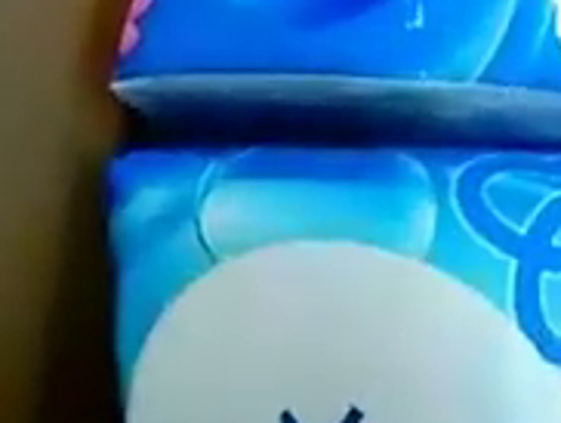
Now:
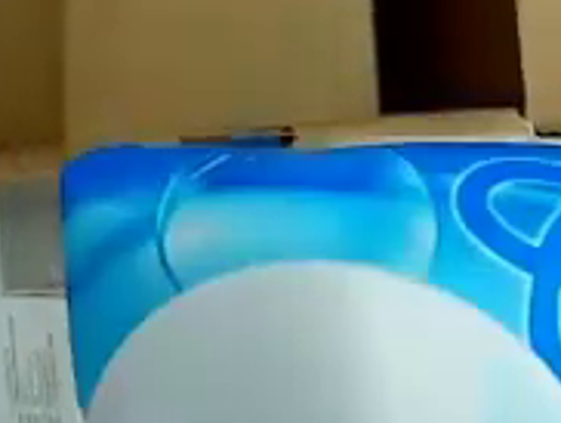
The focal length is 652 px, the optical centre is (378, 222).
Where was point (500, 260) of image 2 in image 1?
moved
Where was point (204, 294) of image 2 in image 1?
moved
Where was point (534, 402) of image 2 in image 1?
moved
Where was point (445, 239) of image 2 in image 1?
moved
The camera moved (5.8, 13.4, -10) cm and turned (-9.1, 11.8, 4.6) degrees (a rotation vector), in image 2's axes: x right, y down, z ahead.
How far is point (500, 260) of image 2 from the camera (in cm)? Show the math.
Match in image 1: it moved, so can't triangulate
Depth by eye ≈ 6.8 cm
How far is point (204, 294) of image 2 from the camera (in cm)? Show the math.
Match in image 1: it moved, so can't triangulate
Depth by eye ≈ 6.3 cm
